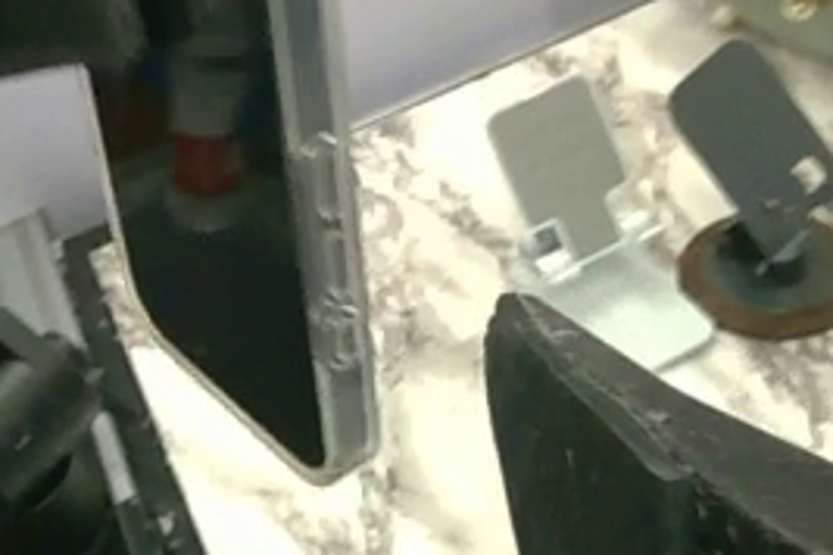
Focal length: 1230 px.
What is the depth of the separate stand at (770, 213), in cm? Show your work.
Physical size ≈ 14.3 cm
Endpoints: (762, 59), (778, 339)
Size in pixels = √((778 - 762)² + (339 - 59)²) = 280 px
Distance = focal length × physical size / size in pixels = 1230 × 14.3 / 280 = 62.8 cm
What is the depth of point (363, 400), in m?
0.19
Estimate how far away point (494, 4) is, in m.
0.91
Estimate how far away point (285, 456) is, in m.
0.21
